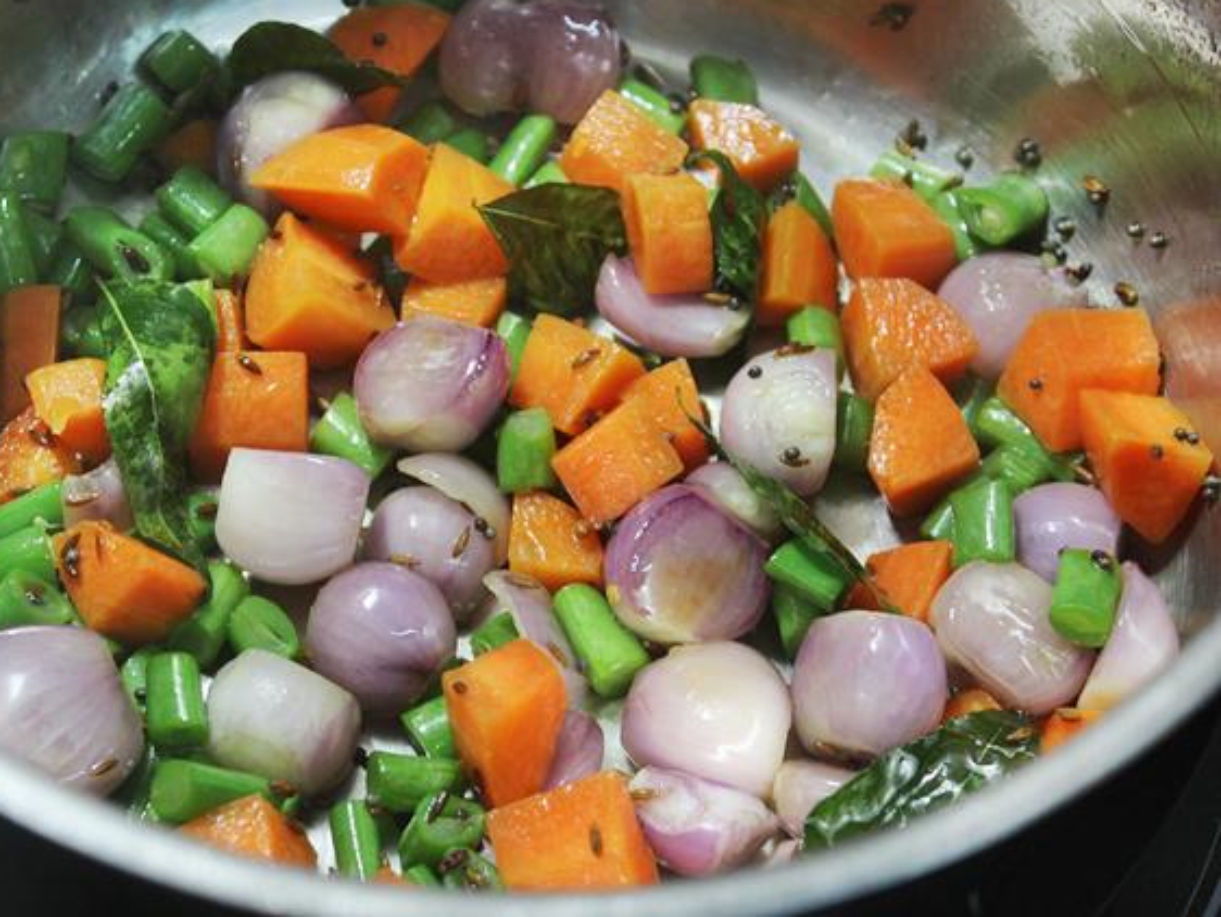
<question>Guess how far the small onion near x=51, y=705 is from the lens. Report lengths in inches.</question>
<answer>Approx. 13.4 in.</answer>
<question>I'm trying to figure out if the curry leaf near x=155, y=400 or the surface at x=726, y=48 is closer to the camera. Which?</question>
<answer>The curry leaf near x=155, y=400.</answer>
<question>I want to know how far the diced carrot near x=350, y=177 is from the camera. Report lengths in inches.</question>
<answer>Approx. 15.3 in.</answer>
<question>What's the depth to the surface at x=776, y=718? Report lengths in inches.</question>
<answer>Approx. 13.8 in.</answer>
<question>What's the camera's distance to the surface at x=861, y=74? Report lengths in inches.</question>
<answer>Approx. 16.8 in.</answer>
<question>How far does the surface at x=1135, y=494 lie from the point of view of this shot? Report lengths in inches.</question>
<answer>Approx. 14.6 in.</answer>
